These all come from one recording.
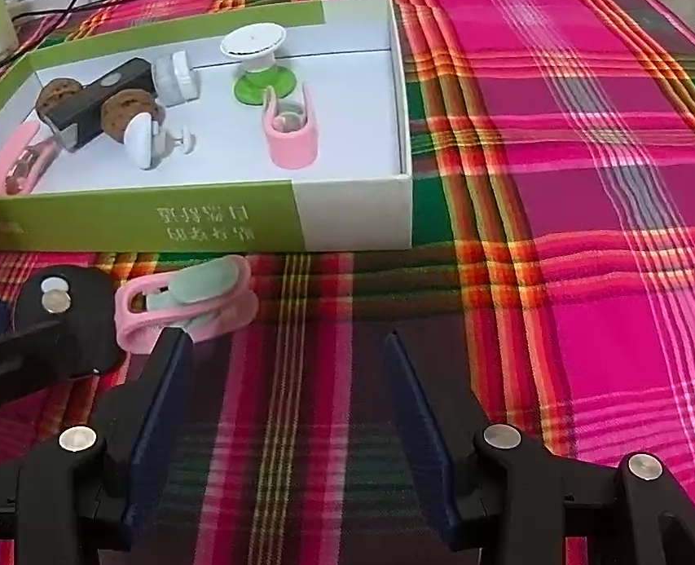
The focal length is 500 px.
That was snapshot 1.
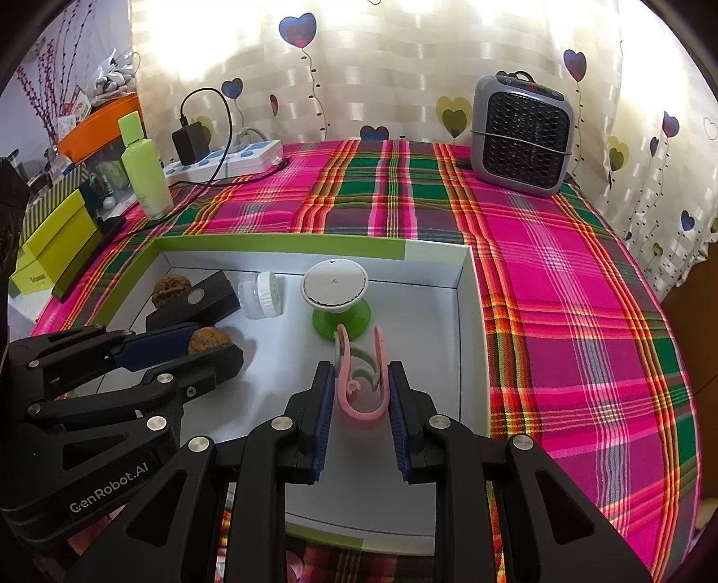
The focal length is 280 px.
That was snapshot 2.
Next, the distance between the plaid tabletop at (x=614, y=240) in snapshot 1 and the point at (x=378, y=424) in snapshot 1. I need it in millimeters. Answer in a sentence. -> The real-world distance between the plaid tabletop at (x=614, y=240) in snapshot 1 and the point at (x=378, y=424) in snapshot 1 is approximately 110mm.
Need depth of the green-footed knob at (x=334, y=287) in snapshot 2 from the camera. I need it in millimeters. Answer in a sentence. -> The green-footed knob at (x=334, y=287) in snapshot 2 has a depth from the camera of 133mm.
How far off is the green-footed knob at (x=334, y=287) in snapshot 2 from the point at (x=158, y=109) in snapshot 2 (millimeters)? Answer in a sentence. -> Between the point at (x=158, y=109) in snapshot 2 and the green-footed knob at (x=334, y=287) in snapshot 2, the distance is 591mm.
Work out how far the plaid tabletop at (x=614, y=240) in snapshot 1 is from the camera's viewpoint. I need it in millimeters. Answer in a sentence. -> Seen from the camera, the plaid tabletop at (x=614, y=240) in snapshot 1 lies at a depth of 170mm.
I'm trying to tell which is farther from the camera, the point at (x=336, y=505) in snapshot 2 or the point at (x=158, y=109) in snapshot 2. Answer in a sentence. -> Looking at the point at (x=336, y=505) in snapshot 2 and the point at (x=158, y=109) in snapshot 2, the one further back is the point at (x=158, y=109) in snapshot 2.
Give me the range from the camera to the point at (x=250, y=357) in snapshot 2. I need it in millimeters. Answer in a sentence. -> The scene depth at the point at (x=250, y=357) in snapshot 2 is 147mm.
